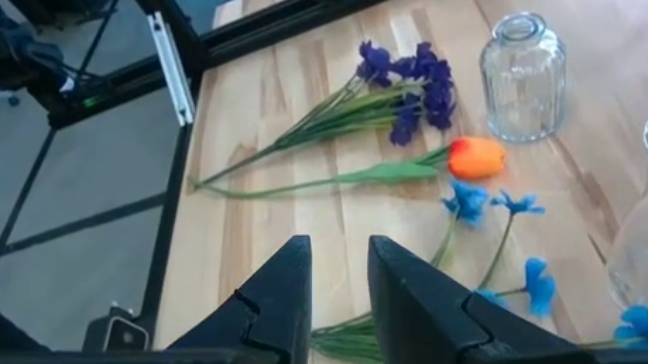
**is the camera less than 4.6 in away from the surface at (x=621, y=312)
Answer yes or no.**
No.

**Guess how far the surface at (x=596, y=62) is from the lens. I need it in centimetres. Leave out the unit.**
41.5

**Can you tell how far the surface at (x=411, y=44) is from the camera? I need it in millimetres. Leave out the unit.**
528

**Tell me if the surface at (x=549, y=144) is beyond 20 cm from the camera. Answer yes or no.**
Yes.

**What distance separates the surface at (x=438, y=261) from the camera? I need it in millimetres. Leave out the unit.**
353

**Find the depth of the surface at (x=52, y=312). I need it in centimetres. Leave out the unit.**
171.8

